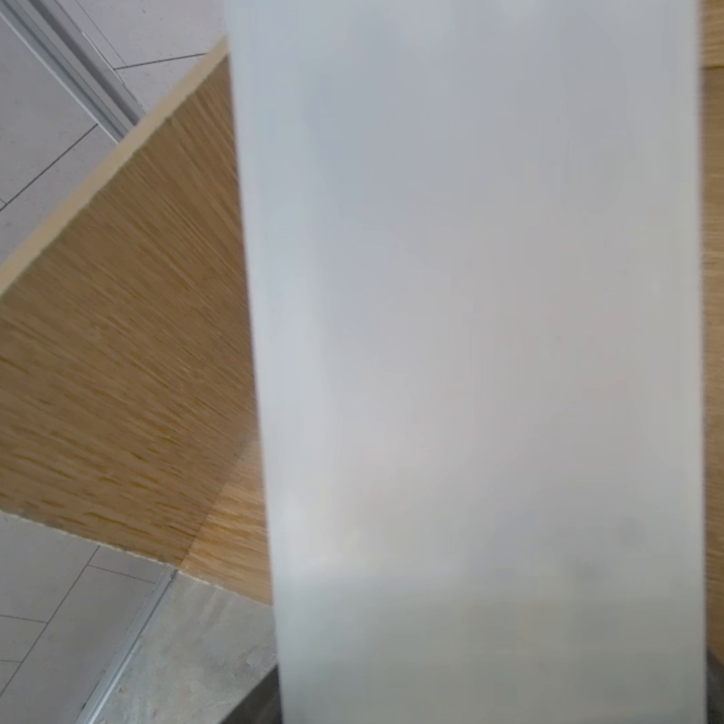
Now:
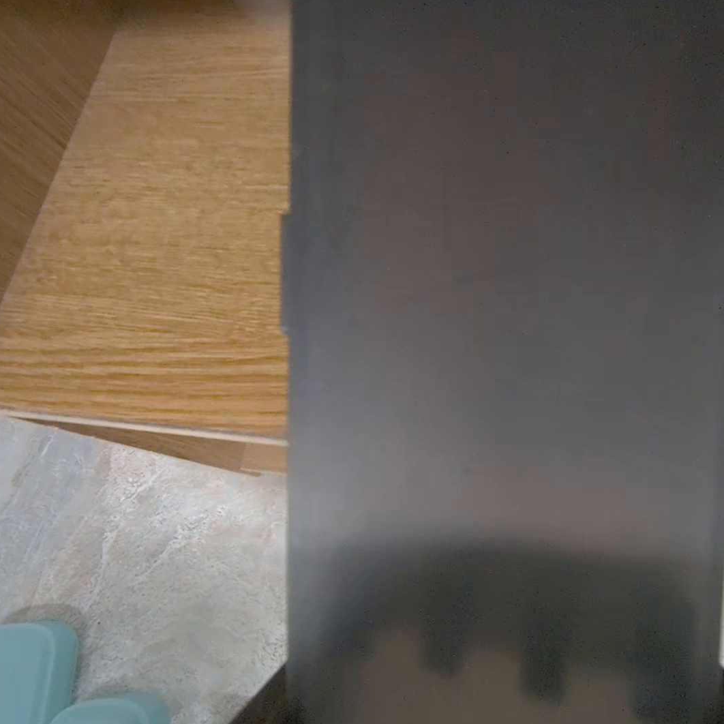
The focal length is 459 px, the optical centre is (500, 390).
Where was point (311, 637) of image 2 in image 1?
moved
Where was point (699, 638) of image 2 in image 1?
moved
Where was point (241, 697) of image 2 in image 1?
out of view
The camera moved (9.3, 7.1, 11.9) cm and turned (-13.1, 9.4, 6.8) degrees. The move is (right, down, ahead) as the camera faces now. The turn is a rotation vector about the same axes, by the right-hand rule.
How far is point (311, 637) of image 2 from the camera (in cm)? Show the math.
Same point in image 1: it moved, so can't triangulate
Depth ≈ 7.0 cm
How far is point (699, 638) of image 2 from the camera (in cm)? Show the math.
Same point in image 1: it moved, so can't triangulate
Depth ≈ 6.9 cm
